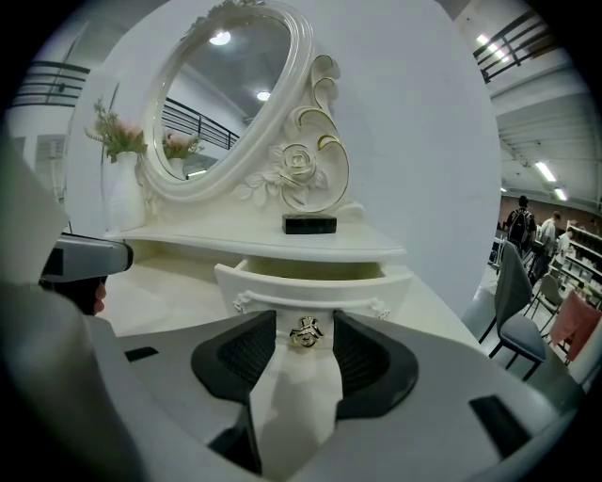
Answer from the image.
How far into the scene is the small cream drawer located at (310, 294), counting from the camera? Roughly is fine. 98 mm
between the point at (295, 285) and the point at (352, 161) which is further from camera the point at (352, 161)
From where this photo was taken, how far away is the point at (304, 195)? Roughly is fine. 233 mm
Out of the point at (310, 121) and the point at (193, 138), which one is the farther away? the point at (193, 138)
